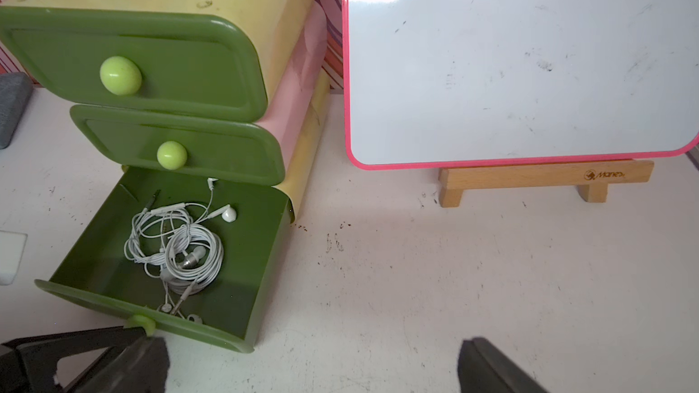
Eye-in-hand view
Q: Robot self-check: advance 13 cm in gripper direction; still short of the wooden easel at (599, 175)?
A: yep
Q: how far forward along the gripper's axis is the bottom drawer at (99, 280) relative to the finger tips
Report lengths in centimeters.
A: 18 cm
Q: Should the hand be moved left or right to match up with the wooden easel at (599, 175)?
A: right
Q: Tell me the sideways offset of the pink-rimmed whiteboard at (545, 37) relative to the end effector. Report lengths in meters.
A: 0.20 m to the right
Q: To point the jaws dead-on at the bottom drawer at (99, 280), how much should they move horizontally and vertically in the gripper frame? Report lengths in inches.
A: 9 in to the left, 6 in down
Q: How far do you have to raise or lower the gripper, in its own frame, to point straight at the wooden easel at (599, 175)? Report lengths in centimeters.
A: 4 cm down
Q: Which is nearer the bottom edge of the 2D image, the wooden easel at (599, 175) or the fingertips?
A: the fingertips
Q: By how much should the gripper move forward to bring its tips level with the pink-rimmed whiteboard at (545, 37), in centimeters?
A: 24 cm
